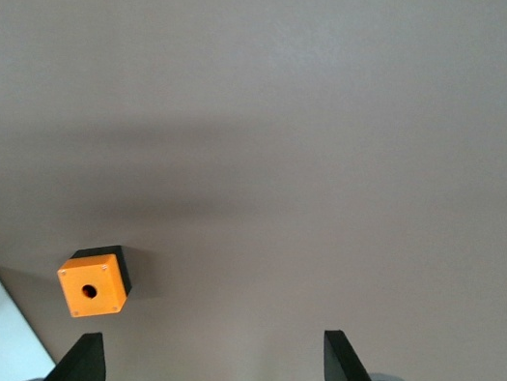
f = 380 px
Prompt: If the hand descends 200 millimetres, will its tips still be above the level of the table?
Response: yes

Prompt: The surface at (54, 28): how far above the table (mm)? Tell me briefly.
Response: Its height is 0 millimetres.

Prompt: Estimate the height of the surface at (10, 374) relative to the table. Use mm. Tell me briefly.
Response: It's 89 millimetres up.

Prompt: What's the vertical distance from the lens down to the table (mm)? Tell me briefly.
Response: The camera is at 514 millimetres.

